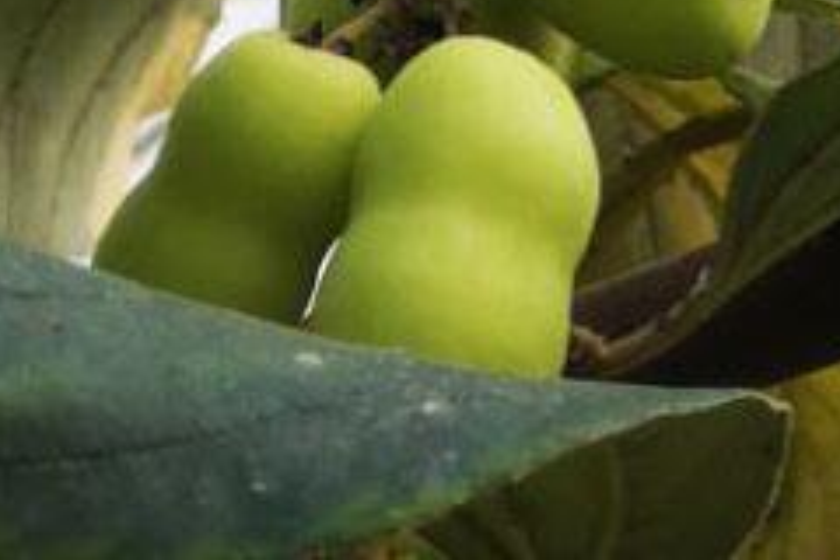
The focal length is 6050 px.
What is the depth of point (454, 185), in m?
0.710
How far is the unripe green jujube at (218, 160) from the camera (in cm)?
73.1
